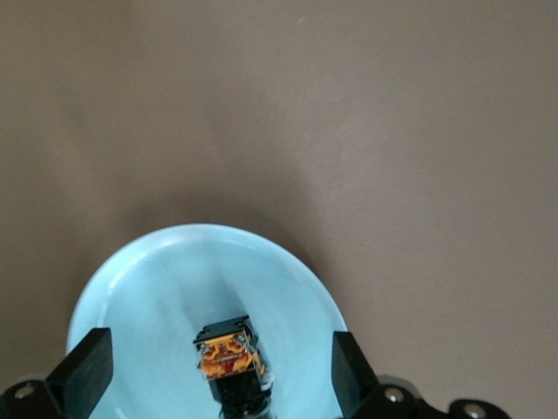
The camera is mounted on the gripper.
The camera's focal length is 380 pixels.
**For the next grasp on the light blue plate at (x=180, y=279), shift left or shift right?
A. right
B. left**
B

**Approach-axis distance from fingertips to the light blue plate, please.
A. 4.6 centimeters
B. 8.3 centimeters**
B

